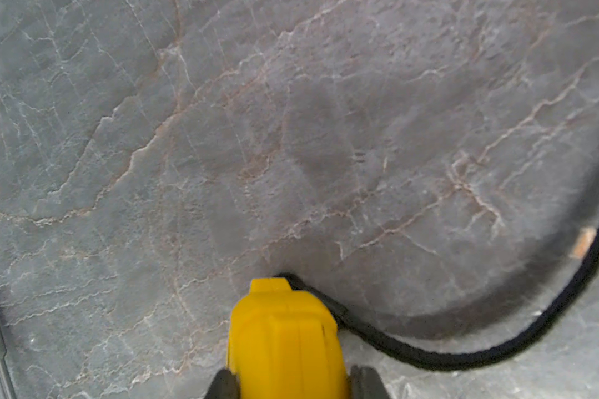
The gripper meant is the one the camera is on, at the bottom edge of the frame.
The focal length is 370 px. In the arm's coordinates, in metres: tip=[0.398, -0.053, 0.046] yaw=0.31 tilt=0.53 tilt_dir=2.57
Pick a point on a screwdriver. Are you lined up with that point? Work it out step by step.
Screwdriver: pixel (7, 390)
Going straight down, the gripper lands at: (292, 394)
Gap right in the picture ≈ -0.166 m
Gap up in the picture ≈ -0.053 m
Picture right, in the arm's axes = (cos(yaw), sin(yaw)) = (cos(0.31), sin(0.31)) = (0.952, 0.305)
Picture up, in the arm's axes = (-sin(yaw), cos(yaw)) = (-0.305, 0.952)
Move = gap right × picture right + gap up × picture up = -0.166 × (0.952, 0.305) + (-0.053) × (-0.305, 0.952) = (-0.142, -0.101) m
New position = tip + move = (0.398, -0.053) + (-0.142, -0.101) = (0.256, -0.154) m
Length of the move = √((-0.142)² + (-0.101)²) = 0.174 m
Lined up (within 0.02 m)? 0.174 ≥ 0.02, so no
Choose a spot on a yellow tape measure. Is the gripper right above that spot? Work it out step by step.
Yellow tape measure: pixel (283, 333)
Going straight down, the gripper lands at: (292, 394)
Gap right in the picture ≈ 0.002 m
Gap up in the picture ≈ 0.020 m
Picture right, in the arm's axes = (cos(yaw), sin(yaw)) = (cos(0.31), sin(0.31)) = (0.952, 0.305)
Picture up, in the arm's axes = (-sin(yaw), cos(yaw)) = (-0.305, 0.952)
Move = gap right × picture right + gap up × picture up = 0.002 × (0.952, 0.305) + 0.020 × (-0.305, 0.952) = (-0.004, 0.020) m
New position = tip + move = (0.398, -0.053) + (-0.004, 0.020) = (0.394, -0.033) m
Length of the move = √((-0.004)² + 0.020²) = 0.02040 m
Lined up (within 0.02 m)? 0.02040 ≥ 0.02, so no
